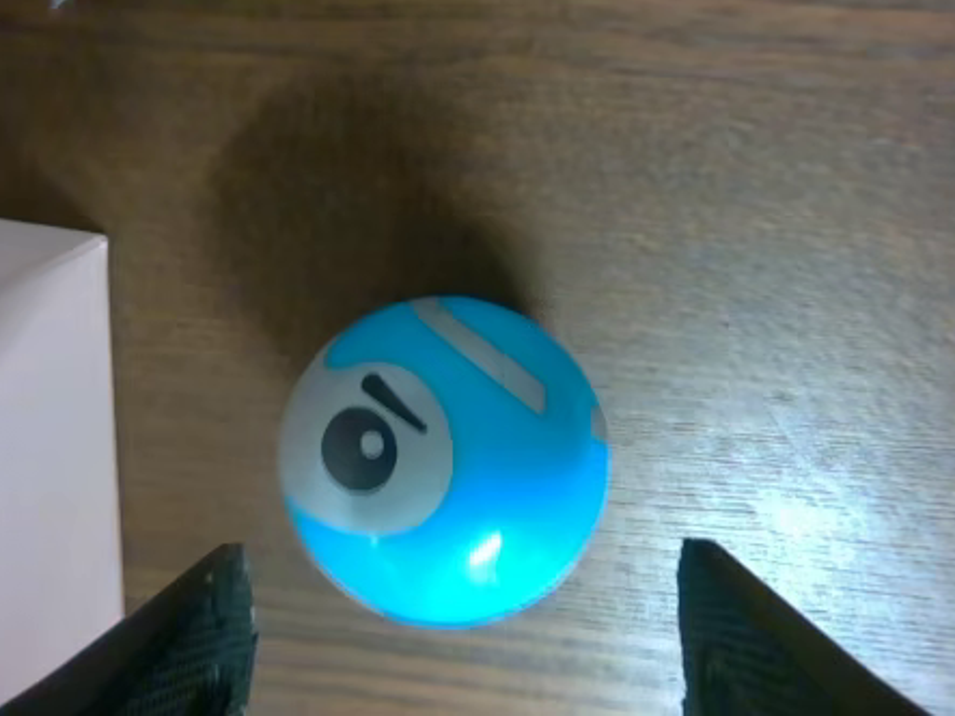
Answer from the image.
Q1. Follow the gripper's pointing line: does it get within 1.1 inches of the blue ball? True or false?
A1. true

